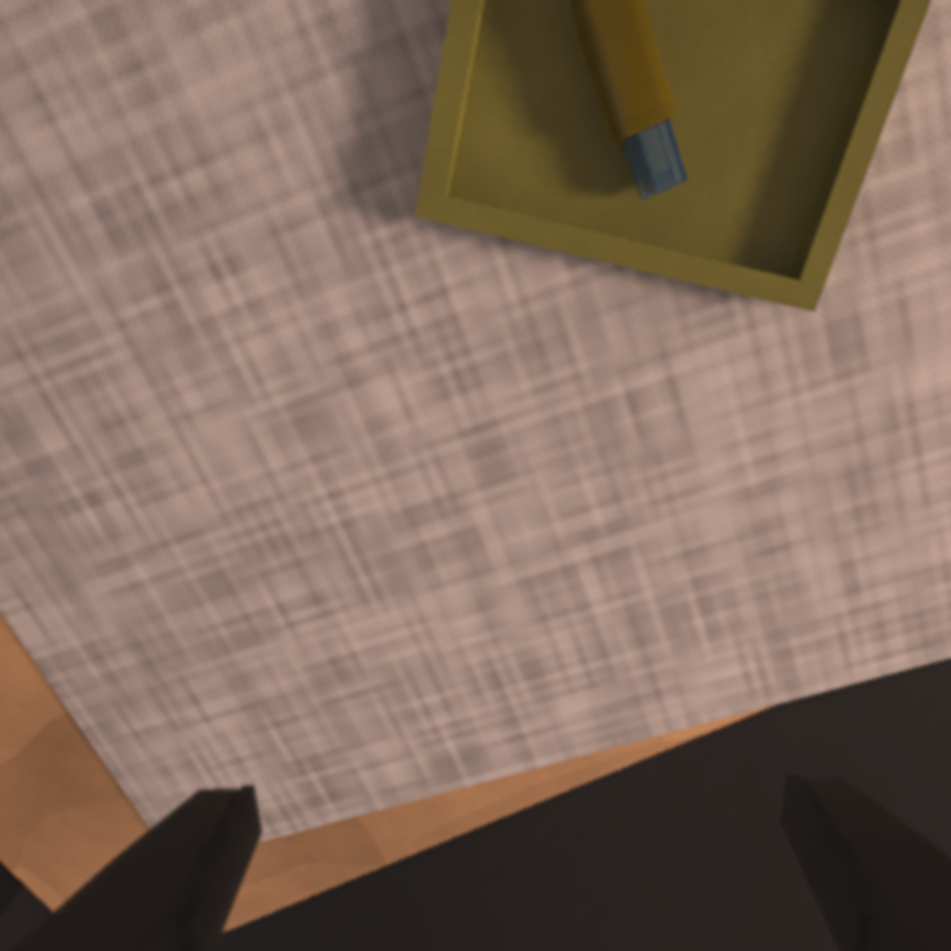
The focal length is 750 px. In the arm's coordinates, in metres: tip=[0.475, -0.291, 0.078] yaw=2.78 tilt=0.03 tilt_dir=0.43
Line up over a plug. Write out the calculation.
Plug: pixel (630, 88)
Going straight down, the gripper lands at: (522, 460)
Error right in the picture ≈ 0.027 m
Error up in the picture ≈ 0.098 m
Picture right, in the arm's axes = (cos(yaw), sin(yaw)) = (cos(2.78), sin(2.78)) = (-0.935, 0.354)
Picture up, in the arm's axes = (-sin(yaw), cos(yaw)) = (-0.354, -0.935)
Move = error right * picture right + error up * picture up = 0.027 * (-0.935, 0.354) + 0.098 * (-0.354, -0.935) = (-0.060, -0.082) m
New position = tip + move = (0.475, -0.291) + (-0.060, -0.082) = (0.415, -0.373) m
Distance to move = sqrt((-0.060)^2 + (-0.082)^2) = 0.102 m
Already lined up (within 0.02 m)? 0.102 >= 0.02, so no
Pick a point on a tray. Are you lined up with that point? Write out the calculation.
Tray: pixel (736, 131)
Going straight down, the gripper lands at: (522, 460)
Error right in the picture ≈ 0.056 m
Error up in the picture ≈ 0.090 m
Picture right, in the arm's axes = (cos(yaw), sin(yaw)) = (cos(2.78), sin(2.78)) = (-0.935, 0.354)
Picture up, in the arm's axes = (-sin(yaw), cos(yaw)) = (-0.354, -0.935)
Move = error right * picture right + error up * picture up = 0.056 * (-0.935, 0.354) + 0.090 * (-0.354, -0.935) = (-0.084, -0.064) m
New position = tip + move = (0.475, -0.291) + (-0.084, -0.064) = (0.391, -0.355) m
Distance to move = sqrt((-0.084)^2 + (-0.064)^2) = 0.106 m
Lined up (within 0.02 m)? 0.106 >= 0.02, so no
